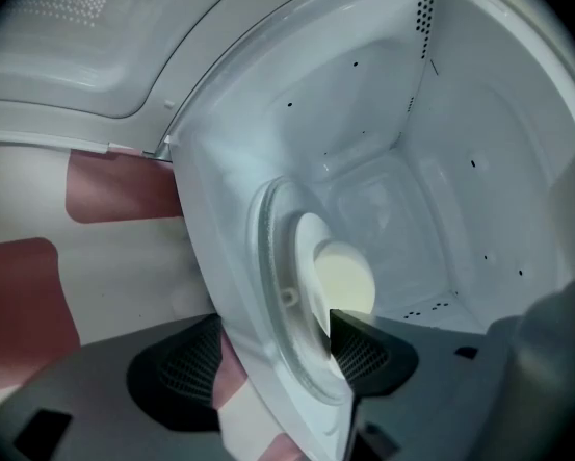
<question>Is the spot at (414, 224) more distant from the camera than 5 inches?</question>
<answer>yep</answer>
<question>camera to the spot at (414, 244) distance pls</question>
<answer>23.2 centimeters</answer>
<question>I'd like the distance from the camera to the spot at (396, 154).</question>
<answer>23.0 centimeters</answer>
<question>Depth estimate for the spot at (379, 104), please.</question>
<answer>13.6 centimeters</answer>
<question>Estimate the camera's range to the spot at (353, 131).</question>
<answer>18.1 centimeters</answer>
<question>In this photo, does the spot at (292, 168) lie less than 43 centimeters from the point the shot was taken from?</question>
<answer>yep</answer>
